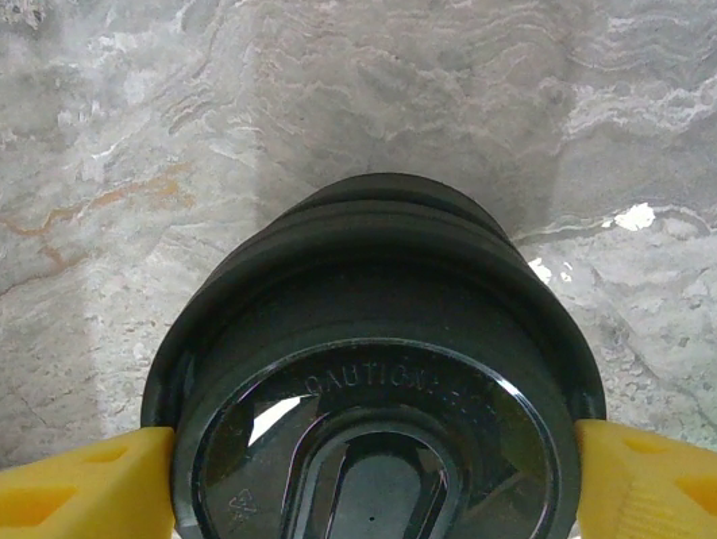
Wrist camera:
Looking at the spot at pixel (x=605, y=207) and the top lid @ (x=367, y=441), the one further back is the spot at pixel (x=605, y=207).
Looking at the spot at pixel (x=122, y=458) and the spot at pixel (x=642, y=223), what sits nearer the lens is the spot at pixel (x=122, y=458).
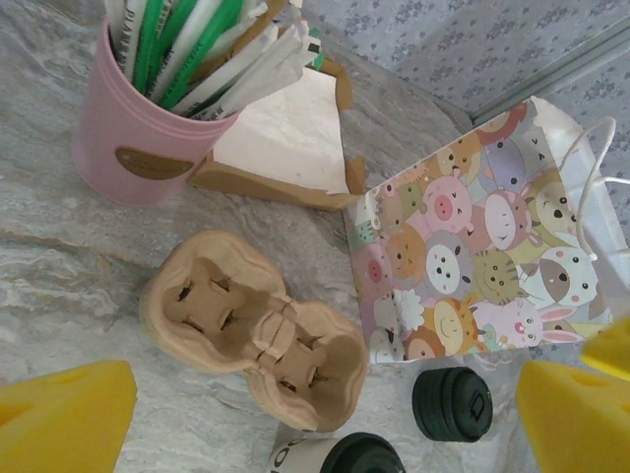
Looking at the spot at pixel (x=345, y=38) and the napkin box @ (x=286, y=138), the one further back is the spot at pixel (x=345, y=38).
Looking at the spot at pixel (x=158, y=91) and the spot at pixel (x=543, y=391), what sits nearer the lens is the spot at pixel (x=543, y=391).
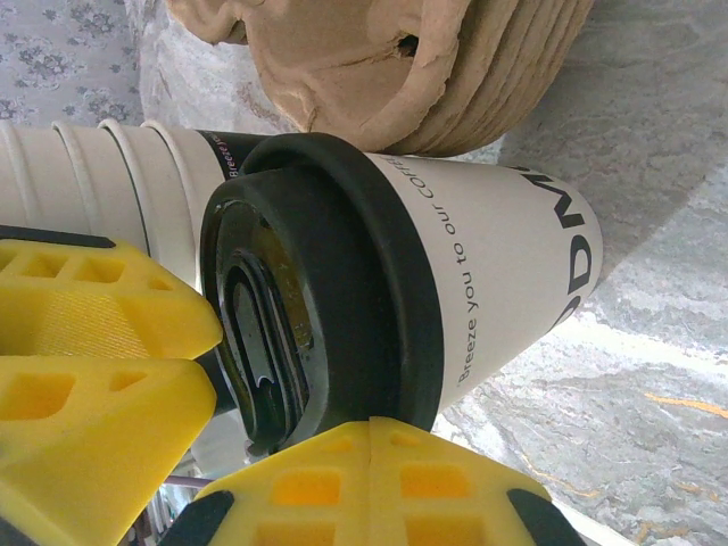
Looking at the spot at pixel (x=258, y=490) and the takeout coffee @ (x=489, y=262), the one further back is the takeout coffee @ (x=489, y=262).
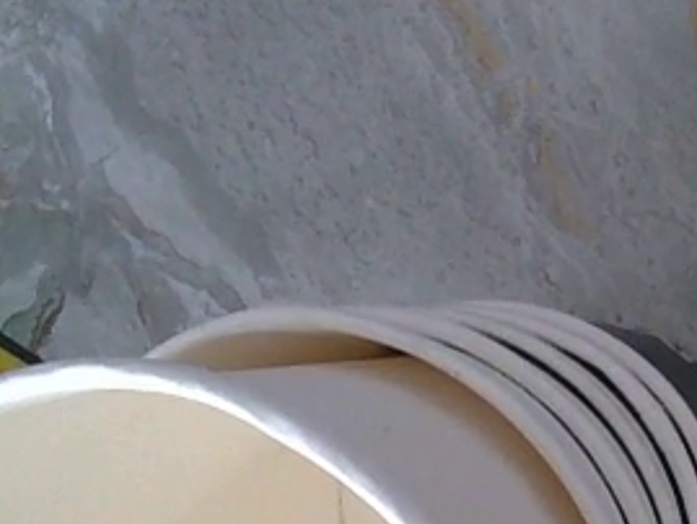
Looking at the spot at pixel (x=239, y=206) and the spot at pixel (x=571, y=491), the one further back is the spot at pixel (x=239, y=206).
